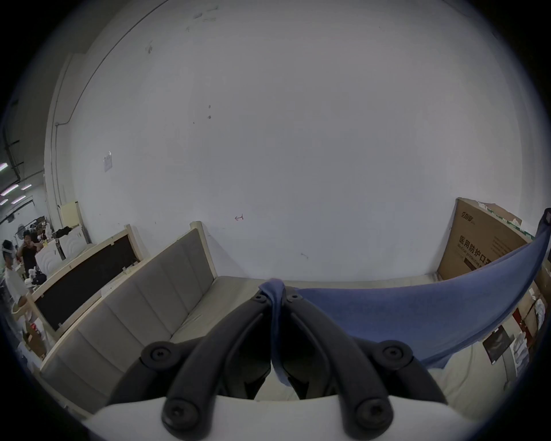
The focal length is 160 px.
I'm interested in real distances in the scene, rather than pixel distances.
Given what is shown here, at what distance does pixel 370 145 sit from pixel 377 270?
0.66 metres

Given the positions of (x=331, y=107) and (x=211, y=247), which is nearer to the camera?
(x=331, y=107)

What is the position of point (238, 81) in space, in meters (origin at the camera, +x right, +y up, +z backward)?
(-0.180, 0.670, -0.582)

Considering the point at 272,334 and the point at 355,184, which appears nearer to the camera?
the point at 272,334

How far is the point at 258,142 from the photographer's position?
0.69 meters

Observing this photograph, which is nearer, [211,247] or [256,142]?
[256,142]

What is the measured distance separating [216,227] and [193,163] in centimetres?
38.5

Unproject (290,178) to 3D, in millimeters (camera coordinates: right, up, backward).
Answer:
(69, 193, -719)

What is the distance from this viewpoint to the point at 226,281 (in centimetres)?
95.9

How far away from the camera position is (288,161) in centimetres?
69.4

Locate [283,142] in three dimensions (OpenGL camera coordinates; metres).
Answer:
(0.035, 0.345, -0.667)

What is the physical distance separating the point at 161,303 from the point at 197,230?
452 mm

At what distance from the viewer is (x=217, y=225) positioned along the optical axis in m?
0.89

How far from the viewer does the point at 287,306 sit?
0.273 ft

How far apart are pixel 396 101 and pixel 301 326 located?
89.8cm

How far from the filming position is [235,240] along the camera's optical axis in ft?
2.96

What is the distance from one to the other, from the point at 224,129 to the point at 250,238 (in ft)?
1.89

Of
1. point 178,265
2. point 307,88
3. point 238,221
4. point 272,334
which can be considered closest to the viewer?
point 272,334

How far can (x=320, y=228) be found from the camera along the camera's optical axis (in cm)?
77.3

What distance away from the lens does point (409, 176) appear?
1.925 ft

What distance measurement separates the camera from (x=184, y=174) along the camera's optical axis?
819 millimetres

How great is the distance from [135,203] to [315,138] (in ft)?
4.53

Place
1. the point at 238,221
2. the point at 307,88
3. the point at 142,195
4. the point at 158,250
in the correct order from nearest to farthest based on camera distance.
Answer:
the point at 307,88
the point at 238,221
the point at 142,195
the point at 158,250
